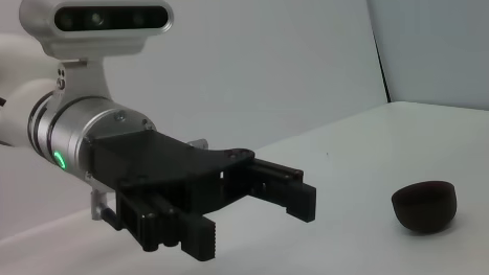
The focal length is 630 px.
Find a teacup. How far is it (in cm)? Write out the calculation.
Pixel: (426, 205)
Edges: (394, 213), (455, 203)
Size in the image = √((455 - 394)² + (213 - 203)²) = 62 px
True size ≈ 4.9 cm
Depth = focal length · true size / size in the image = 630 · 4.9 / 62 = 49.8 cm
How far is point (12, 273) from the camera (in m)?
0.63
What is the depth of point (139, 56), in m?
0.83
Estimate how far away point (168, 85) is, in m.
0.85
